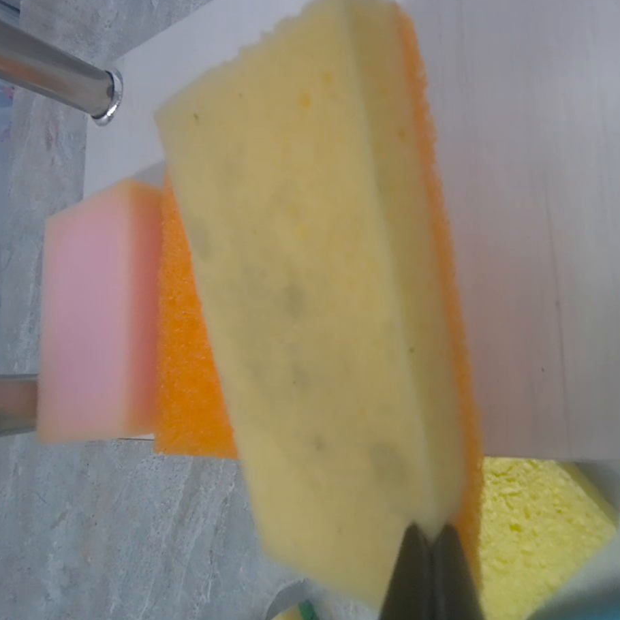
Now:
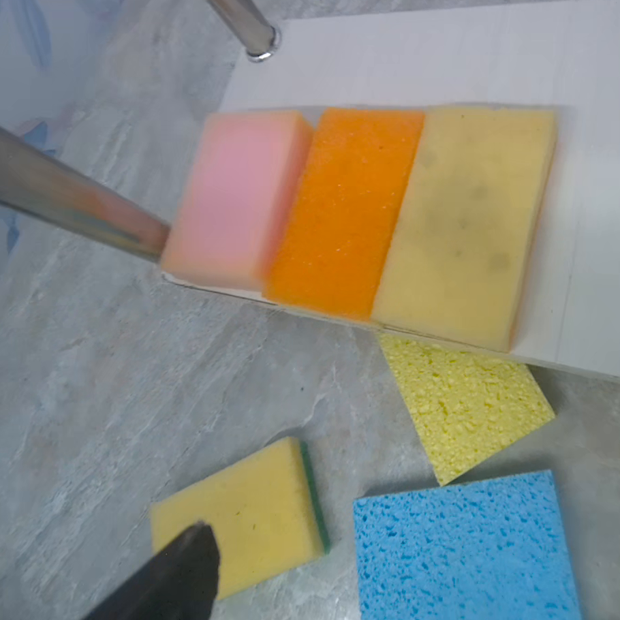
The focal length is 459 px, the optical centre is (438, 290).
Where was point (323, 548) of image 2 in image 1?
out of view
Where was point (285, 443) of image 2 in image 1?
out of view
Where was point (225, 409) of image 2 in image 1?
[216, 572]
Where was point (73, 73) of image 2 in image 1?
out of view
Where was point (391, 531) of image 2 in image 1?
out of view
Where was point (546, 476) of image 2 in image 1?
out of view
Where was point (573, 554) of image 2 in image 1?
out of view
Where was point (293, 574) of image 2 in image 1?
out of view
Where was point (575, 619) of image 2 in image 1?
out of view
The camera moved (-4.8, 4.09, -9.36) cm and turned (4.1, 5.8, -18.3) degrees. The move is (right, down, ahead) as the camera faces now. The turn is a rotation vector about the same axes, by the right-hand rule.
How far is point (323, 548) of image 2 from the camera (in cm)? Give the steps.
Same point in image 1: out of view, so can't triangulate
Depth by eye ≈ 28.9 cm
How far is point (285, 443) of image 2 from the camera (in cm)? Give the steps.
Same point in image 1: out of view, so can't triangulate
Depth by eye ≈ 29.8 cm
